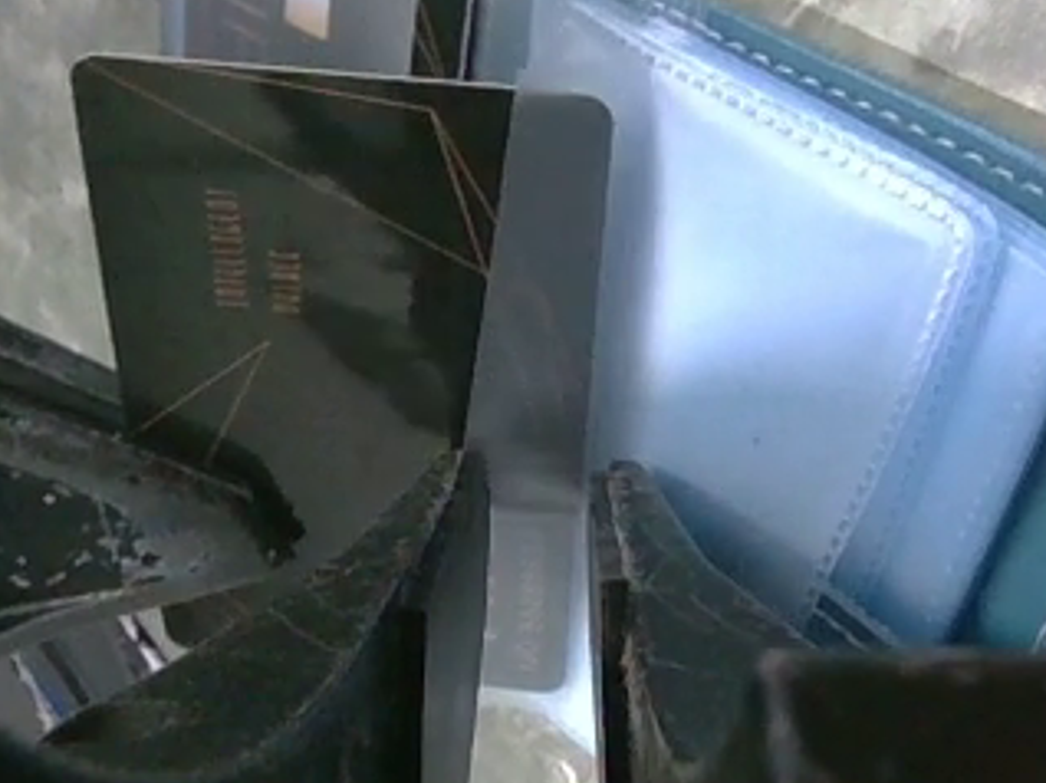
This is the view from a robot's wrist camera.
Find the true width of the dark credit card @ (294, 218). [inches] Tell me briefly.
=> The span of the dark credit card @ (294, 218) from edge to edge is 1.6 inches.
